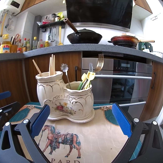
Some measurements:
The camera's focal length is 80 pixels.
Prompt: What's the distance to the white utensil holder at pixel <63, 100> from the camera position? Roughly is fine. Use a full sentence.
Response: The camera sees the white utensil holder at pixel <63, 100> at a depth of 8 inches.

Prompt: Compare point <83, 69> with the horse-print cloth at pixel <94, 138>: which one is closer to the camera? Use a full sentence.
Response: Comparing point <83, 69> and the horse-print cloth at pixel <94, 138>, the smaller distance from the camera belongs to the horse-print cloth at pixel <94, 138>.

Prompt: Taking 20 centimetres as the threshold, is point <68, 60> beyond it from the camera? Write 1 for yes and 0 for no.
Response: 1

